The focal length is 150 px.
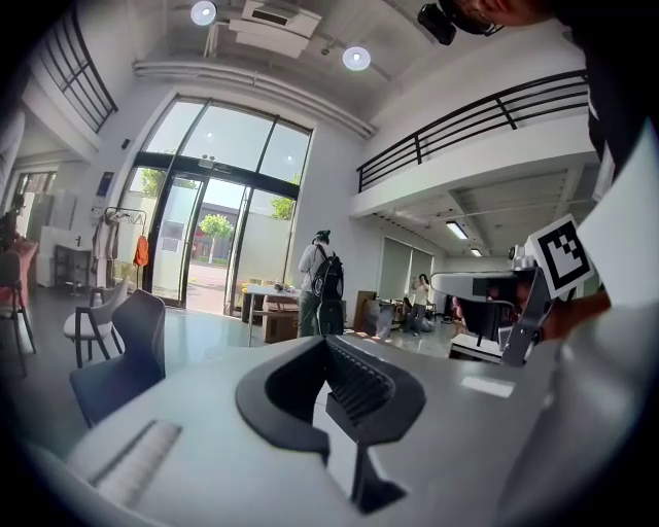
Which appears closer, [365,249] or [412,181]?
[412,181]

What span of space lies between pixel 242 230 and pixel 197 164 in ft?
5.310

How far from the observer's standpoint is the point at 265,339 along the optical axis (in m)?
1.938

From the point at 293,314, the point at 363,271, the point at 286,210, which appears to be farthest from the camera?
the point at 363,271

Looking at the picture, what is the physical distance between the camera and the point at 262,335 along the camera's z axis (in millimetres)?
2162

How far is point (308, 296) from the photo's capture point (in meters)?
1.607

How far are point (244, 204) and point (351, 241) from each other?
244.0 centimetres

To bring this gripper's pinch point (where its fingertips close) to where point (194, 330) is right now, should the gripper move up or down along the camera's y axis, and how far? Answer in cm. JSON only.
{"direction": "down", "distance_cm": 94.0}

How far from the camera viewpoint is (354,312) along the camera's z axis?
3675 mm

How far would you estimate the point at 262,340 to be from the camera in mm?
1990

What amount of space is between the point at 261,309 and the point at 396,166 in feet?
12.433

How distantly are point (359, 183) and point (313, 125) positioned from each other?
195.8 centimetres

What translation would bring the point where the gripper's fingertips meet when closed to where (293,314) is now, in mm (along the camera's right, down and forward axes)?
(-465, 711, 2000)

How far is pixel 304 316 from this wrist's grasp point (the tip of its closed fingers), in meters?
1.599

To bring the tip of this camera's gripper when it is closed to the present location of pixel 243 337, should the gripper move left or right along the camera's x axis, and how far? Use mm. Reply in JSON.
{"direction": "left", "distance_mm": 1210}

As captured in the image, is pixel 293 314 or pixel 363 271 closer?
pixel 293 314

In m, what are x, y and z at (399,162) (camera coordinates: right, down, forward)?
(1.500, -2.038, 2.719)

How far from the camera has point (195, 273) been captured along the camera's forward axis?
231.9 cm

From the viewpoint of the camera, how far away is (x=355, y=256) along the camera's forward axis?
367.7 cm

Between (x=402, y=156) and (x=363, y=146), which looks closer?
(x=402, y=156)

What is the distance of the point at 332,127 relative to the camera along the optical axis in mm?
3366

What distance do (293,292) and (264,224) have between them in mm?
1661

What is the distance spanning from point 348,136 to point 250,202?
10.541ft

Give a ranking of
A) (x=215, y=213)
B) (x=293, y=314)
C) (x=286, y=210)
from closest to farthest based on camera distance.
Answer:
(x=293, y=314) < (x=215, y=213) < (x=286, y=210)

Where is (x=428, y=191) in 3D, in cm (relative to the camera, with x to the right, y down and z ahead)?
(156.1, -104.8, 200.1)

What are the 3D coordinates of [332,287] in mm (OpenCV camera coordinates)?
(60, 282, 1597)

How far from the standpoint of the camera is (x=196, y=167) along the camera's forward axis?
215.0cm
